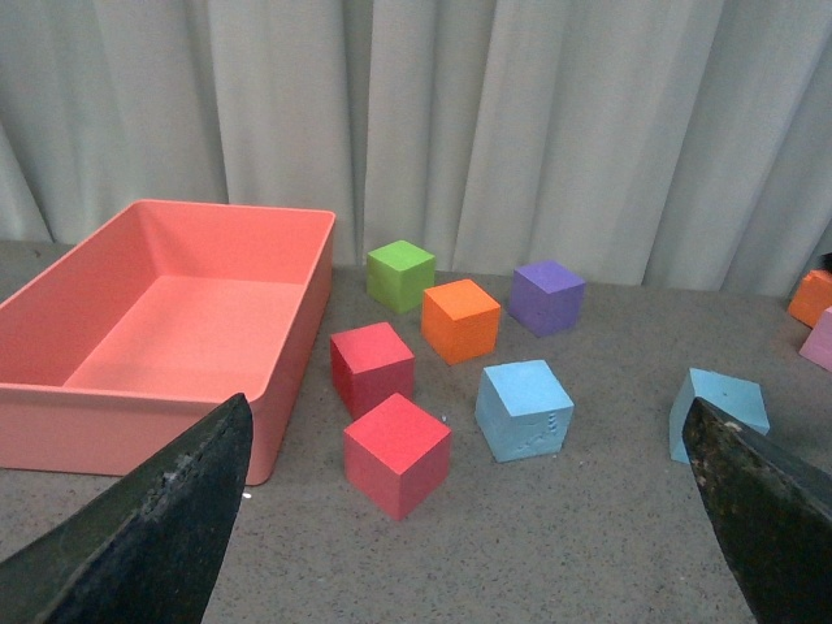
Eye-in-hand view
<question>To tow the red block at (397, 447) over to the plain blue block at (524, 406), which way should the robot drag it, right or left?</question>
<answer>right</answer>
<question>If x runs from the photo's left edge rightward, is the plain blue block at (524, 406)'s x minus the red block at (397, 447)'s x positive?</question>
<answer>yes</answer>
